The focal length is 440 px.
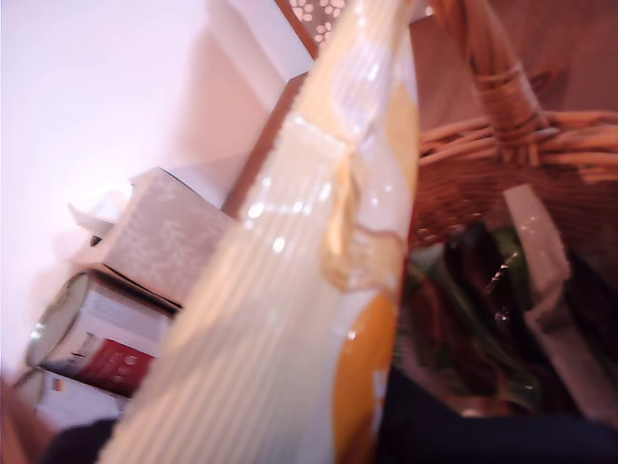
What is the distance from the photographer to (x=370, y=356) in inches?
2.72

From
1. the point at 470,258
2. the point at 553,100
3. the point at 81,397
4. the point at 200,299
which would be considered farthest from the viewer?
the point at 81,397

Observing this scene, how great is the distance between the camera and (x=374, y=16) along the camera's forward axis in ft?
0.276

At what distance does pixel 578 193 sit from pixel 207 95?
0.528 m

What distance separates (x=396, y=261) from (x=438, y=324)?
0.293ft

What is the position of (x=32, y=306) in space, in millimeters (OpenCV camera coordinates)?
(-296, 73, 459)

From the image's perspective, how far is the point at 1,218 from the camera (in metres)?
0.442

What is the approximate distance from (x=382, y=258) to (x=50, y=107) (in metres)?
0.516

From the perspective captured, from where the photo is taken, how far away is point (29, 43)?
45.7 cm

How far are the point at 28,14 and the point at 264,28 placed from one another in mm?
296

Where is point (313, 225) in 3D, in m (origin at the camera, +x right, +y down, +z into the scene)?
(0.000, -0.002, 0.065)

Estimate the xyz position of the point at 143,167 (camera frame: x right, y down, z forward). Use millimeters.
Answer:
(-210, -85, 535)

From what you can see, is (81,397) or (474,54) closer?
(474,54)

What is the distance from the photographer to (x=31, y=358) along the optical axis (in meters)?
0.430

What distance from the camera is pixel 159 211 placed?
451 mm

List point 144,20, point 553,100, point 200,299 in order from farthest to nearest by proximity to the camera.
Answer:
point 144,20, point 553,100, point 200,299

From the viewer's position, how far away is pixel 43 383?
38.1 centimetres

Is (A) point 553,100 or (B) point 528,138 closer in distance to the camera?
(B) point 528,138

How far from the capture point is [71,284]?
18.06 inches

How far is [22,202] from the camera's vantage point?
45.4 centimetres

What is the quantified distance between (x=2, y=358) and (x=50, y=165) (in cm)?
20.3

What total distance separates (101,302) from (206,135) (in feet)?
0.869

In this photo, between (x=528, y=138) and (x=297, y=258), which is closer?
(x=297, y=258)
